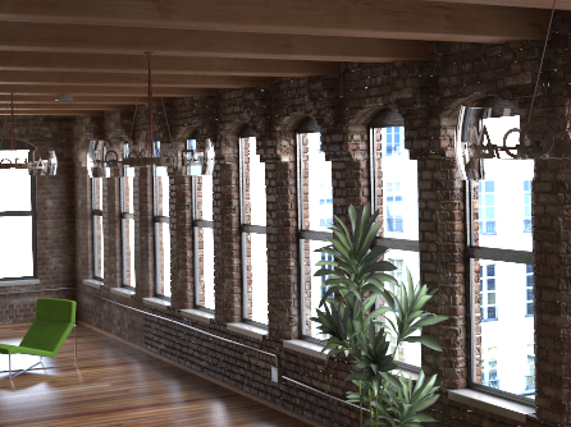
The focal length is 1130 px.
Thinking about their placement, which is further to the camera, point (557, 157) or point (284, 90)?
point (284, 90)

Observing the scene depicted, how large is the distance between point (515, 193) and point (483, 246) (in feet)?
1.85

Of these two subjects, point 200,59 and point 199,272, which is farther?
point 199,272

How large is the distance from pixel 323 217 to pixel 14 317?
8641 millimetres

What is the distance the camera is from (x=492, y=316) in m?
8.04

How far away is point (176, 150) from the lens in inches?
285

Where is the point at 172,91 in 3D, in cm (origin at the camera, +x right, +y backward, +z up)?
(-118, -1209, 129)

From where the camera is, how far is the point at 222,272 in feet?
40.7

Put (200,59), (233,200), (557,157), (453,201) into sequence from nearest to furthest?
(557,157) → (453,201) → (200,59) → (233,200)

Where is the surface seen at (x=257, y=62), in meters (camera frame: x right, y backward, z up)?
(-0.22, -9.31, 1.24)

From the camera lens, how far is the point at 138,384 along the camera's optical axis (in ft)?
41.9

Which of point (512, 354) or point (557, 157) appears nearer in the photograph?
point (557, 157)

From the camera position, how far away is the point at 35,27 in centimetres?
712

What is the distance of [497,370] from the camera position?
8.02 metres

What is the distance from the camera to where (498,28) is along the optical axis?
6.77 m

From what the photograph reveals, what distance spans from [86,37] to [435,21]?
222 cm

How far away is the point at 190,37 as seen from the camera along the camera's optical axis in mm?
7524

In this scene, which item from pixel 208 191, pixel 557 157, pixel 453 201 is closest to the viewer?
pixel 557 157

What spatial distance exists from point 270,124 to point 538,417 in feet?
15.1

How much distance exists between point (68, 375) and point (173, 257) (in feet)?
5.84

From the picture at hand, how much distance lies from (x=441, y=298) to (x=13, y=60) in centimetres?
358

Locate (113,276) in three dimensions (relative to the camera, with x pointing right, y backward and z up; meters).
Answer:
(-2.39, -16.40, -0.88)

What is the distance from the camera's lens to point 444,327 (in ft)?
27.4
